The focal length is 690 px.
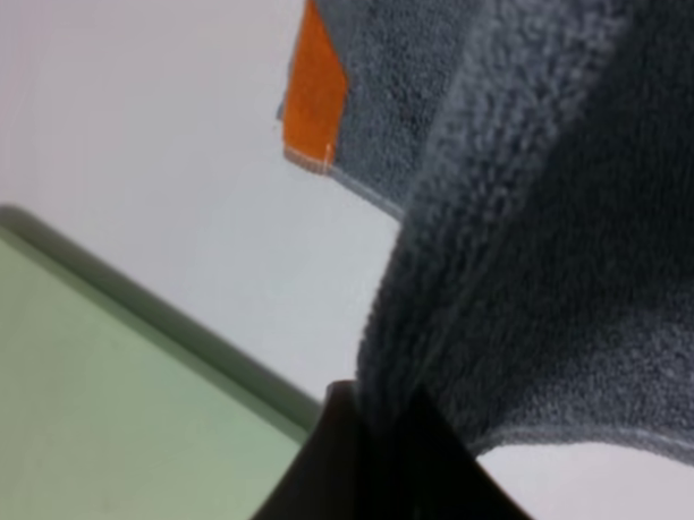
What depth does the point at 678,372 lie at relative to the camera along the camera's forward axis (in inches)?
7.21

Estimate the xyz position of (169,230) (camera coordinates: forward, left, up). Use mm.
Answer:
(277, 71, 12)

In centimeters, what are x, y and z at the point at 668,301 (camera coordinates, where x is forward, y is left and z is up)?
(18.0, -8.3, -1.1)

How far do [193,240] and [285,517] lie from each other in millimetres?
213

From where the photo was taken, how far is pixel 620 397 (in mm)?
185

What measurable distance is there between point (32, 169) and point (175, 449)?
5.50 inches

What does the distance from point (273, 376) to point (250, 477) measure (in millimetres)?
51

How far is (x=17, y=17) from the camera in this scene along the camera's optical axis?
0.935 feet

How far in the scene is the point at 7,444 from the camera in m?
0.375

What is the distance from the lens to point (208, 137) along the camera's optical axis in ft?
0.831

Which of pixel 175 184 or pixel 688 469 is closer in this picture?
pixel 688 469

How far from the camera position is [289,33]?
8.81 inches

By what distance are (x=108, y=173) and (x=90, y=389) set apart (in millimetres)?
108

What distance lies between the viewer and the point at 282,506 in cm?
7.2

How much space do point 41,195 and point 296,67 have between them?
0.495ft

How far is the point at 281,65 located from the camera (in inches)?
9.01

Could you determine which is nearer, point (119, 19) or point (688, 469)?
point (688, 469)

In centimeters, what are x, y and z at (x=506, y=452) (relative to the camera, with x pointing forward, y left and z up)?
(22.9, -5.3, -6.4)

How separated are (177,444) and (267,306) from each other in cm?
9.1

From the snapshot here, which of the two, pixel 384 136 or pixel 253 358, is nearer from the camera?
pixel 384 136

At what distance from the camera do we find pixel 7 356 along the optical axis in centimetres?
35.1
